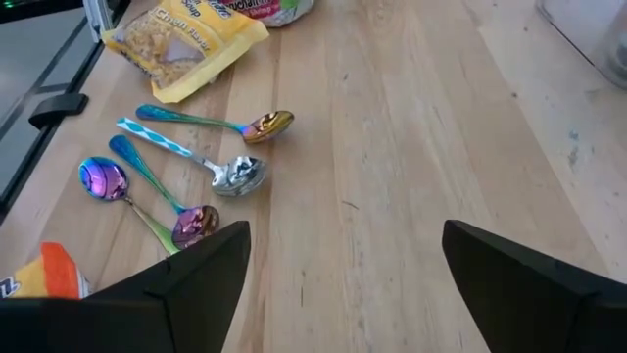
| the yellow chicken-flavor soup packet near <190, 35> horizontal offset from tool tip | 12.4 cm to the left. |
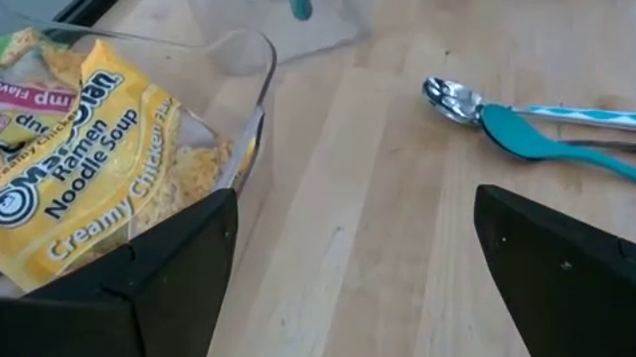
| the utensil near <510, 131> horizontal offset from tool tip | 13.0 cm to the right. |
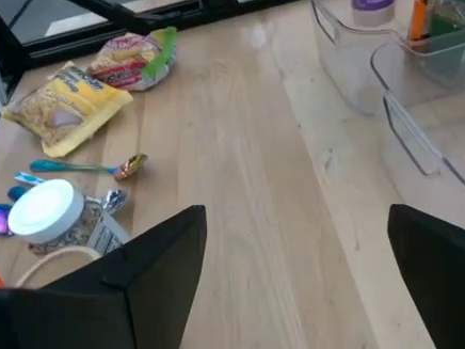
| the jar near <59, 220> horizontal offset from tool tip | 14.2 cm to the left. |
